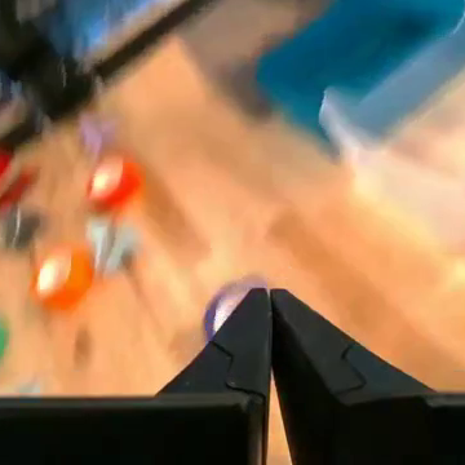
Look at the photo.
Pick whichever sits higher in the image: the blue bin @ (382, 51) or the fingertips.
In the image, the blue bin @ (382, 51) appears higher than the fingertips.

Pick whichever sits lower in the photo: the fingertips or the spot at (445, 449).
In the photo, the spot at (445, 449) appears lower than the fingertips.

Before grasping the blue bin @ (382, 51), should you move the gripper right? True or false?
true

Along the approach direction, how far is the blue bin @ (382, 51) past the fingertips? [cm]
In the pointing direction, the distance still to close between the jaws and the blue bin @ (382, 51) is 39.2 cm.

